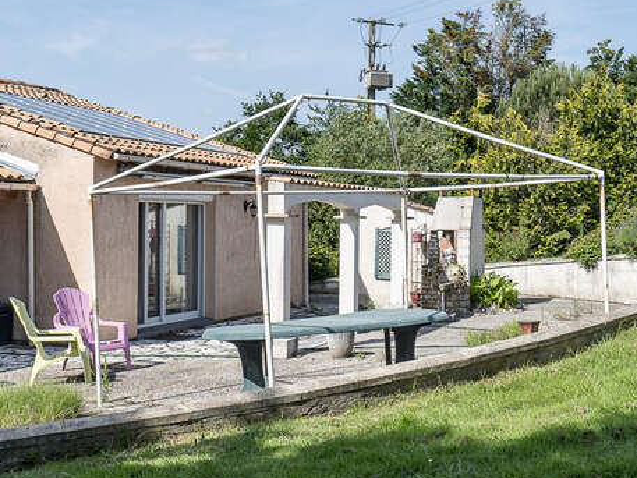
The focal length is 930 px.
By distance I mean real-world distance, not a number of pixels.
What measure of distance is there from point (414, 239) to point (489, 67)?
24906 mm

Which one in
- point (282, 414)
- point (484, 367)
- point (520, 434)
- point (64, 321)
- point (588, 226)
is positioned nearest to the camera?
point (520, 434)

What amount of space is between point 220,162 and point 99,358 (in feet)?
26.4

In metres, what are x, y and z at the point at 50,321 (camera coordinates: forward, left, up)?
(14.07, 3.95, -1.21)

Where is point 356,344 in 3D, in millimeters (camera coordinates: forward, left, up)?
(13137, -549, -1485)

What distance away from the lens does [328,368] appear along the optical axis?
11.0 m

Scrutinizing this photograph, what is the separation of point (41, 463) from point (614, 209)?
765 inches

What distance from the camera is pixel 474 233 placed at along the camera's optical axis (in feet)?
65.4

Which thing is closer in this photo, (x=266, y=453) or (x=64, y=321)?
(x=266, y=453)

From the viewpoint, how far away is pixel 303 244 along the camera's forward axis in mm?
19859

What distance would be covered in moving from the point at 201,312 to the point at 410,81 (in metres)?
27.7

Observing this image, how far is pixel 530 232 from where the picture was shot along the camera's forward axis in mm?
23481

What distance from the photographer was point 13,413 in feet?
25.3

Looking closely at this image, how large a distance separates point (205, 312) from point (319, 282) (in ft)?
27.8

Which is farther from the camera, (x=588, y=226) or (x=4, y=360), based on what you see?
(x=588, y=226)

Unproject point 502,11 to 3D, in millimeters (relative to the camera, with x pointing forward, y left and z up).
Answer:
(41663, -8439, 10388)

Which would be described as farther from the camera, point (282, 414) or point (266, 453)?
point (282, 414)

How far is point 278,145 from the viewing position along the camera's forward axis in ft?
98.0

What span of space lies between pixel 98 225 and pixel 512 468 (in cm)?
956

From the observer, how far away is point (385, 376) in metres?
8.29

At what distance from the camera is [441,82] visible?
4199 centimetres

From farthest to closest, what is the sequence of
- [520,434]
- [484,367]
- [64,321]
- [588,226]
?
[588,226]
[64,321]
[484,367]
[520,434]

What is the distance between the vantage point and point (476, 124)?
27.4 metres
